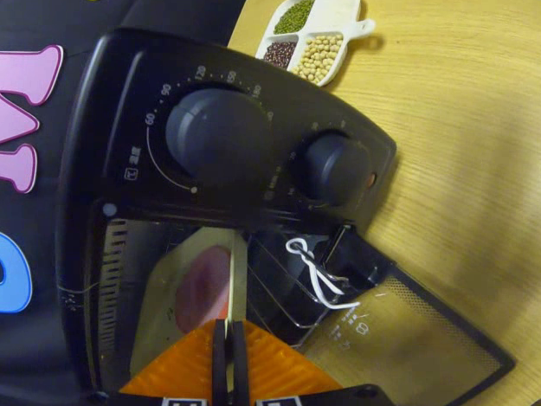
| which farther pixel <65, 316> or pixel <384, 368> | pixel <384, 368> |
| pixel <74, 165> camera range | 0.075 meters |
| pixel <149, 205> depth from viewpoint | 0.096 meters |
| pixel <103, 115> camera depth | 0.073 meters |
